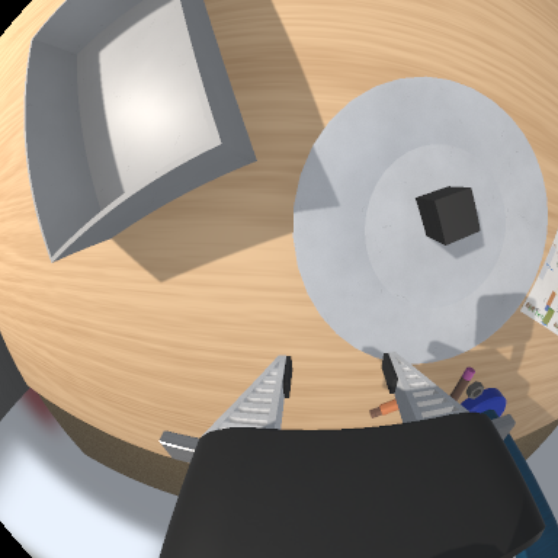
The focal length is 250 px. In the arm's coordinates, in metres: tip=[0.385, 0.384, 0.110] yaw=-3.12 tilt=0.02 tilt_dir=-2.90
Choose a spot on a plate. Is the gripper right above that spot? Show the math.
Plate: at (384, 233)
Where the gripper would land: (329, 307)
Error right in the picture ≈ 0.038 m
Error up in the picture ≈ 0.049 m
Picture right, in the arm's axes = (cos(yaw), sin(yaw)) = (cos(-3.12), sin(-3.12)) = (-1.000, -0.022)
Picture up, in the arm's axes = (-sin(yaw), cos(yaw)) = (0.022, -1.000)
Move = error right × picture right + error up × picture up = 0.038 × (-1.000, -0.022) + 0.049 × (0.022, -1.000) = (-0.037, -0.050) m
Goal = tip + move = (0.385, 0.384) + (-0.037, -0.050) = (0.348, 0.334) m
Distance to move = √((-0.037)² + (-0.050)²) = 0.062 m
Lined up (within 0.02 m)? 0.062 ≥ 0.02, so no
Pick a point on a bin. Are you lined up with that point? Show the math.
Bin: at (124, 115)
Where the gripper would land: (329, 307)
Error right in the picture ≈ -0.161 m
Error up in the picture ≈ 0.161 m
Picture right, in the arm's axes = (cos(yaw), sin(yaw)) = (cos(-3.12), sin(-3.12)) = (-1.000, -0.022)
Picture up, in the arm's axes = (-sin(yaw), cos(yaw)) = (0.022, -1.000)
Move = error right × picture right + error up × picture up = -0.161 × (-1.000, -0.022) + 0.161 × (0.022, -1.000) = (0.165, -0.157) m
Goal = tip + move = (0.385, 0.384) + (0.165, -0.157) = (0.550, 0.227) m
Distance to move = √(0.165² + (-0.157)²) = 0.228 m
Lined up (within 0.02 m)? 0.228 ≥ 0.02, so no
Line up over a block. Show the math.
Block: at (449, 214)
Where the gripper would land: (329, 307)
Error right in the picture ≈ 0.071 m
Error up in the picture ≈ 0.068 m
Picture right, in the arm's axes = (cos(yaw), sin(yaw)) = (cos(-3.12), sin(-3.12)) = (-1.000, -0.022)
Picture up, in the arm's axes = (-sin(yaw), cos(yaw)) = (0.022, -1.000)
Move = error right × picture right + error up × picture up = 0.071 × (-1.000, -0.022) + 0.068 × (0.022, -1.000) = (-0.070, -0.070) m
Goal = tip + move = (0.385, 0.384) + (-0.070, -0.070) = (0.315, 0.314) m
Distance to move = √((-0.070)² + (-0.070)²) = 0.099 m
Lined up to begin with (within 0.02 m)? 0.099 ≥ 0.02, so no
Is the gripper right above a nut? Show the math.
Nut: at (472, 387)
Where the gripper would land: (329, 307)
Error right in the picture ≈ 0.170 m
Error up in the picture ≈ -0.120 m
Picture right, in the arm's axes = (cos(yaw), sin(yaw)) = (cos(-3.12), sin(-3.12)) = (-1.000, -0.022)
Picture up, in the arm's axes = (-sin(yaw), cos(yaw)) = (0.022, -1.000)
Move = error right × picture right + error up × picture up = 0.170 × (-1.000, -0.022) + (-0.120) × (0.022, -1.000) = (-0.173, 0.116) m
Goal = tip + move = (0.385, 0.384) + (-0.173, 0.116) = (0.212, 0.500) m
Distance to move = √((-0.173)² + 0.116²) = 0.208 m
Lined up (within 0.02 m)? 0.208 ≥ 0.02, so no
